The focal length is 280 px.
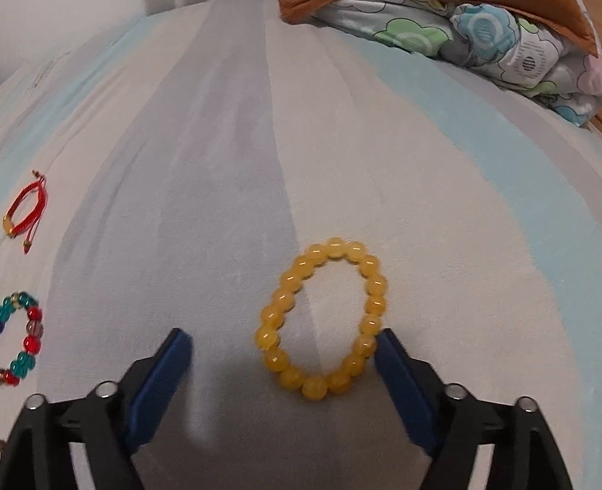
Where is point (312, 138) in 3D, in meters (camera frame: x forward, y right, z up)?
(0.199, 0.009, 0.080)

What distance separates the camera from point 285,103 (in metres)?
0.24

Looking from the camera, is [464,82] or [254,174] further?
[464,82]

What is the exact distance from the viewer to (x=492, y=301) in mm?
124

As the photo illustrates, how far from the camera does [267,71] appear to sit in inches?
11.58

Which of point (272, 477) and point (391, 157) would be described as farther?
point (391, 157)

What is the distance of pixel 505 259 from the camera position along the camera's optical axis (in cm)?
14.0

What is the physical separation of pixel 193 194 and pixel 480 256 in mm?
175

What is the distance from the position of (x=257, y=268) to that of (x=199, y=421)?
75mm

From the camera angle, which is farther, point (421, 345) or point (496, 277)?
point (496, 277)

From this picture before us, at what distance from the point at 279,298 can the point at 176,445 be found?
8.0 centimetres

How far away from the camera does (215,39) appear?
408 mm

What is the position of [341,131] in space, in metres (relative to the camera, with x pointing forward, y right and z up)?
(0.207, 0.033, 0.090)

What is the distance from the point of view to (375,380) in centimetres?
10.3

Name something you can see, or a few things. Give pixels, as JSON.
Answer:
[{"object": "yellow bead bracelet", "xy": [323, 317]}]

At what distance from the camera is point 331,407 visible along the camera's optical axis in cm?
9.7

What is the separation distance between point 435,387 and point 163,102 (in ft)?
1.07

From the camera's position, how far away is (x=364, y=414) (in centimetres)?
9.5
